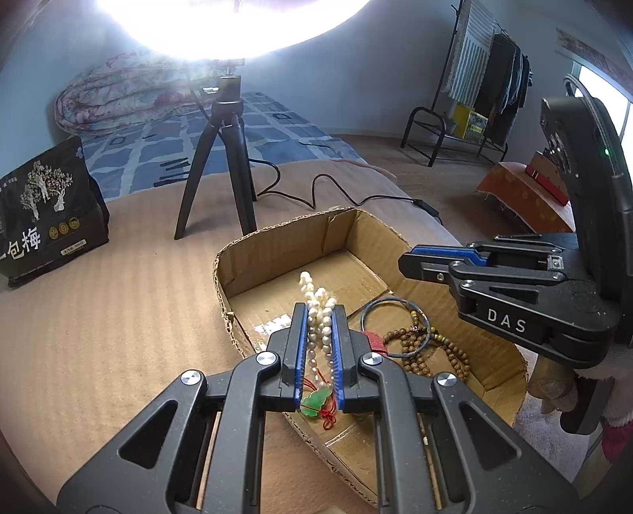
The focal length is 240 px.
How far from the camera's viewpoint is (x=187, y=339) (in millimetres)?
188

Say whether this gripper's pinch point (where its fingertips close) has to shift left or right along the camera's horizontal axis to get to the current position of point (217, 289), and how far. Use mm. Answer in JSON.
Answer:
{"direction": "left", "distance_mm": 70}

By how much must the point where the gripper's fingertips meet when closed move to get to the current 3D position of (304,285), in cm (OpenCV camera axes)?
(-0.7, -1.5, 0.4)

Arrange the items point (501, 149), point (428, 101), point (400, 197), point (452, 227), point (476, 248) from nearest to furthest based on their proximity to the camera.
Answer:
point (476, 248) → point (400, 197) → point (452, 227) → point (428, 101) → point (501, 149)

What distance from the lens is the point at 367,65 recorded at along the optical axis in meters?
1.331

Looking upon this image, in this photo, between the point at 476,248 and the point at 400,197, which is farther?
the point at 400,197

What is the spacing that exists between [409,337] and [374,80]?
1.837 m

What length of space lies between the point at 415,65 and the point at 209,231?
207.6 cm

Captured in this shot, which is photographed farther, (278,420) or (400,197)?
(400,197)

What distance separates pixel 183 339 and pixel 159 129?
733 millimetres

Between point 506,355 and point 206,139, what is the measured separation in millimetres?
359

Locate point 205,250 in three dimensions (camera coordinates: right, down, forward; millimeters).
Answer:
(-133, 2, 268)

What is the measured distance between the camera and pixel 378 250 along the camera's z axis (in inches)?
10.24

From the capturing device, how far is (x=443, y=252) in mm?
149

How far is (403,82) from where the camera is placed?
1.517 m

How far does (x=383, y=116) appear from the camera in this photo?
170.3 centimetres

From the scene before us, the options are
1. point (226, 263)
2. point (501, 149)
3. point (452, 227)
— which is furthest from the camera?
point (501, 149)

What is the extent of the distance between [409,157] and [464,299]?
174.1cm

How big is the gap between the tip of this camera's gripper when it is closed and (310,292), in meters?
0.012

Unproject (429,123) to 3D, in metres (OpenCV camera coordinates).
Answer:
(0.912, -1.034, 1.655)

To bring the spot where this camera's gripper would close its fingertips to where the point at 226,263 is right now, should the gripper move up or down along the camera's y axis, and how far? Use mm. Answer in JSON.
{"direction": "up", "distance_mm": 23}

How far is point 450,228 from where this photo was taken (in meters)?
1.002

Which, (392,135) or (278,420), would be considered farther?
(392,135)

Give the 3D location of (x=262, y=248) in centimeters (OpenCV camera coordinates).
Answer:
(-5.1, -0.1, 21.8)

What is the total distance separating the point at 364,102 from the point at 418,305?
1776mm

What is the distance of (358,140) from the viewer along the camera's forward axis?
1644 mm

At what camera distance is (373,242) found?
10.32 inches
